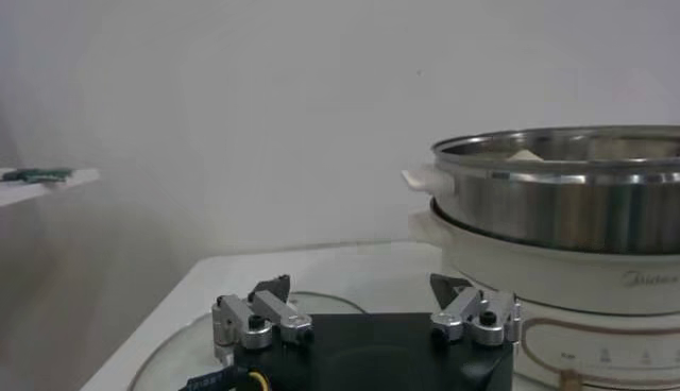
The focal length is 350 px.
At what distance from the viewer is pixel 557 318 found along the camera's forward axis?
0.303 meters

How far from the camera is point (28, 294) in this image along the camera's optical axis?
735mm

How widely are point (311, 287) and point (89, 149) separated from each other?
0.505 meters

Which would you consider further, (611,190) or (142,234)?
(142,234)

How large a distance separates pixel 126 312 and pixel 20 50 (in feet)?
1.767

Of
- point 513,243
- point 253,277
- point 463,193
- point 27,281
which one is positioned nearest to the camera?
point 513,243

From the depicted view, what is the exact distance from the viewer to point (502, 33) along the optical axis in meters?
0.624

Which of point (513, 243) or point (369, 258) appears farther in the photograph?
point (369, 258)

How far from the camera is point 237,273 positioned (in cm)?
62.9

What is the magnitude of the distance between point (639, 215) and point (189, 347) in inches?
18.90

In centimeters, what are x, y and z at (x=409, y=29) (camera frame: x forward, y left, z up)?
(61.8, -11.8, 30.1)

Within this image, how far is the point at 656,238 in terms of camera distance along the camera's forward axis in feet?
0.843

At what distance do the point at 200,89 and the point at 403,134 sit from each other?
1.266ft

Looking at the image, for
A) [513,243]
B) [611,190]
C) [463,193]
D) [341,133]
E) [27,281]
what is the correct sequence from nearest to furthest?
1. [611,190]
2. [513,243]
3. [463,193]
4. [341,133]
5. [27,281]

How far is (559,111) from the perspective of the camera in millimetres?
665

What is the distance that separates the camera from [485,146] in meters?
0.484

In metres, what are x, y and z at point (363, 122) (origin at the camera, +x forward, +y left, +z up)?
(0.659, -0.039, 0.143)

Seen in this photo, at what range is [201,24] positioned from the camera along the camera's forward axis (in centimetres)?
60.9

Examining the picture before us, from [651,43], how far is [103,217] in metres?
1.105

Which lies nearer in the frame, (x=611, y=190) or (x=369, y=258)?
(x=611, y=190)

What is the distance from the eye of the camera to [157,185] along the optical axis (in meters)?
0.683

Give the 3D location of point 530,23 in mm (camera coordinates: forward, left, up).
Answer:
(622, -337, 314)

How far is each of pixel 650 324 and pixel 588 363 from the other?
0.058m
